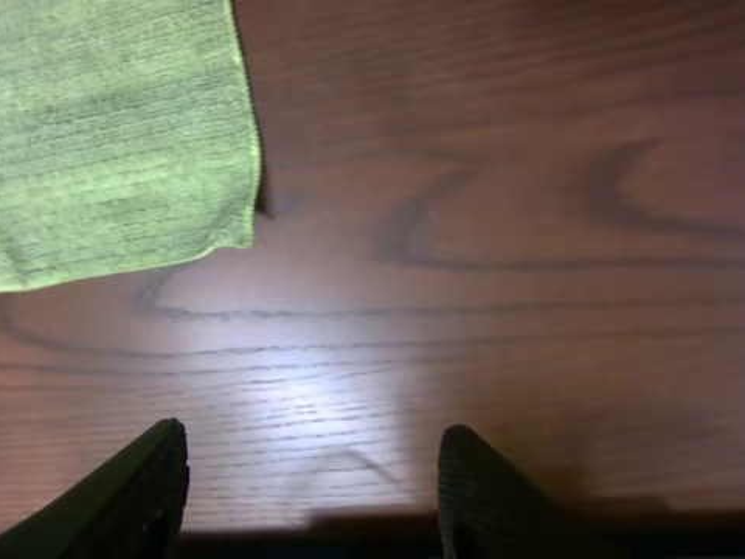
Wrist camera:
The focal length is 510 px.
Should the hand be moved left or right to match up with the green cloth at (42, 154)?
Left
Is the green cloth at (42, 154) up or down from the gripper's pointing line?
Up
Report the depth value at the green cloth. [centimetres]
Roughly 26.2 centimetres
